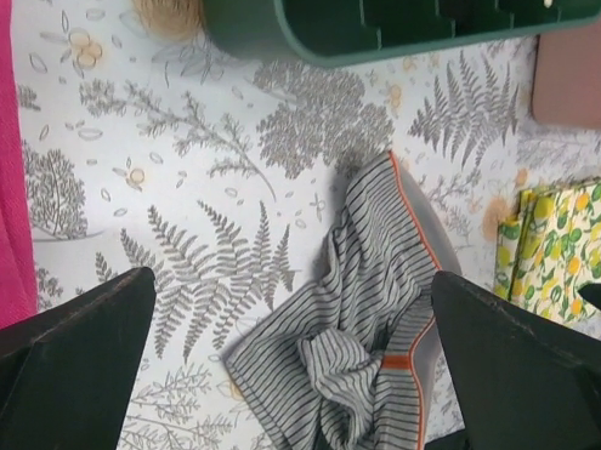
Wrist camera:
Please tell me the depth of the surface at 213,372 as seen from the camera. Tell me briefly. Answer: The camera is 12.2 in from the surface at 213,372.
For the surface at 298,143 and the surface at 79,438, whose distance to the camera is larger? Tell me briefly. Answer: My answer is the surface at 298,143.
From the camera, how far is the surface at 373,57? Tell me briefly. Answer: Somewhere near 8.9 in.
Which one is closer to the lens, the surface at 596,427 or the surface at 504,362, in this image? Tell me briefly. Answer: The surface at 596,427 is the nearer one.
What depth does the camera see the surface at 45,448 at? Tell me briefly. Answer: Its depth is about 3.4 in.
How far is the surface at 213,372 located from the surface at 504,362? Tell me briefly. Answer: Best guess: 9.6 in.
